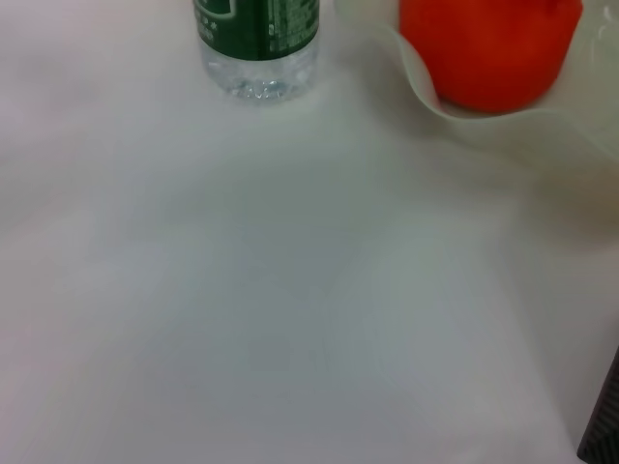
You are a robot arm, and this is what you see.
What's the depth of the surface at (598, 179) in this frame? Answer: Close to 25.2cm.
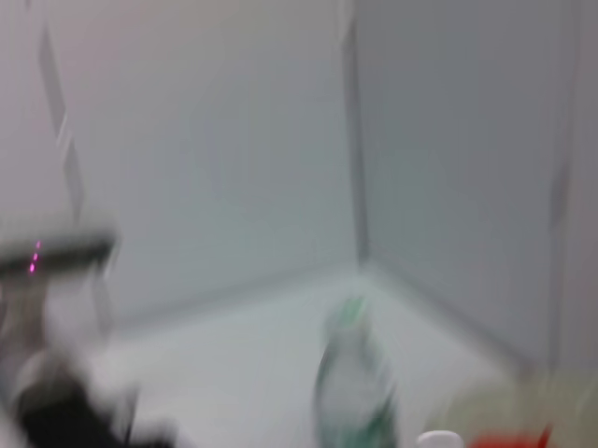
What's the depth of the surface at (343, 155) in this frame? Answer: Close to 102.4cm.
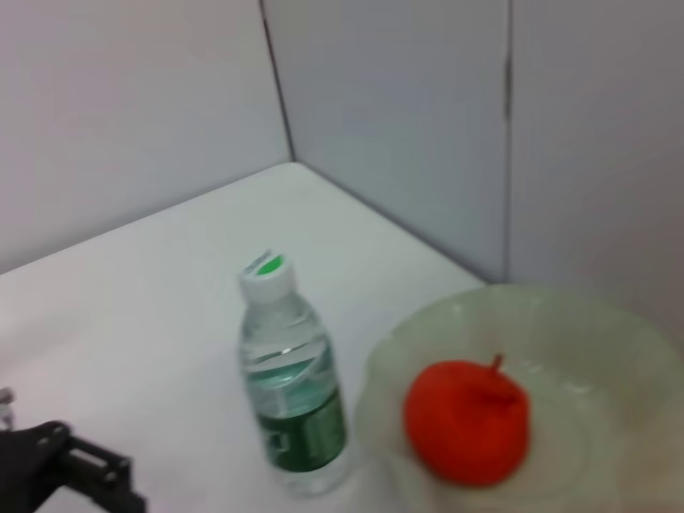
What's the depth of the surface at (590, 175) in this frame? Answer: Close to 45.3cm.
